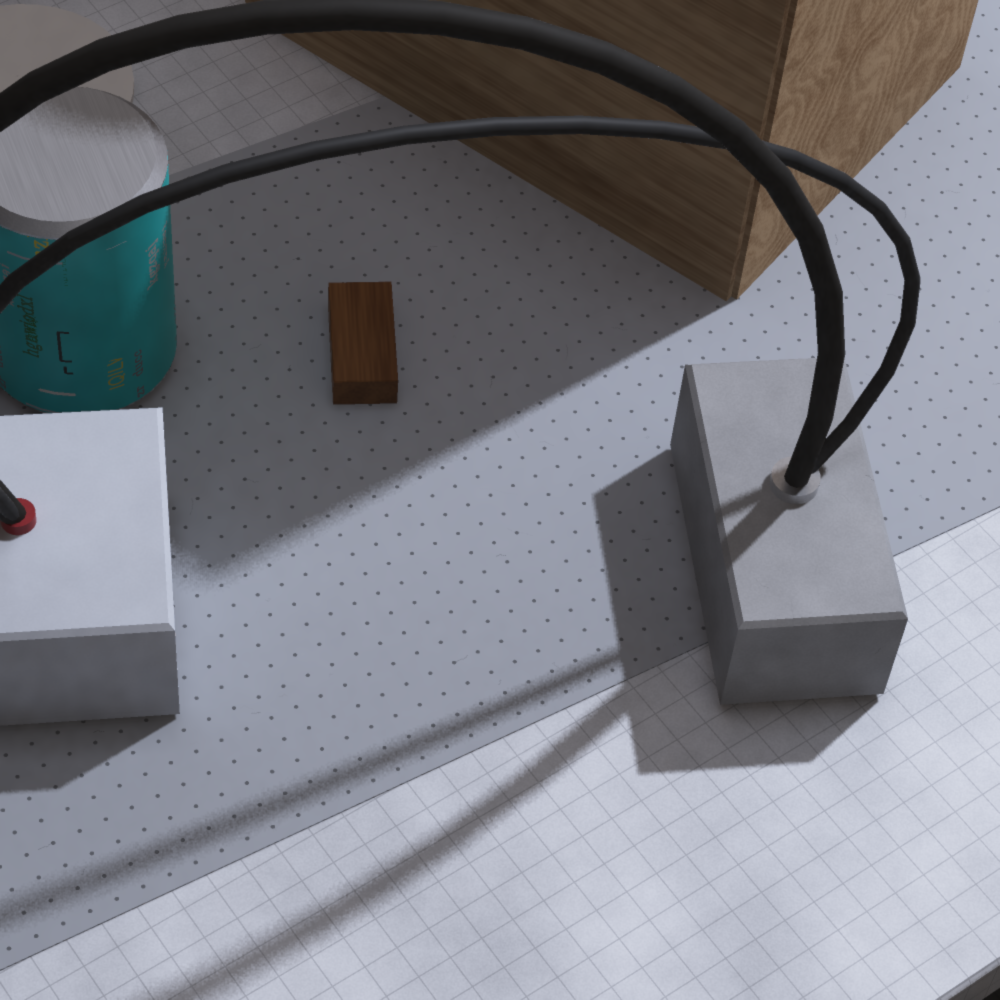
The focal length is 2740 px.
What distance separates the block at (362, 343) from the camera (centimetres)?
Estimated at 105.4 centimeters.
Please verify whether the lens is less than 60 centimeters from point (309, 225). Reply YES or NO.
NO
Give me the range from the camera to point (94, 114). In centimetres, please.
I'd estimate 98.6 centimeters.
please estimate depth for the can at (106, 286)
In centimetres, please.
Approximately 98.2 centimeters.
What's the depth to point (96, 84) (centimetres)?
The camera is 114.3 centimeters from point (96, 84).
If I'm looking through this camera, how far away is point (374, 396) (centimetres)?
Maybe 105.1 centimeters.
what is distance between the block at (362, 343) and the can at (106, 286)
In centimetres, please.
Somewhere around 11.5 centimeters.
From where this photo was taken, how far away is point (787, 285) (centimetres)?
Approximately 110.5 centimeters.
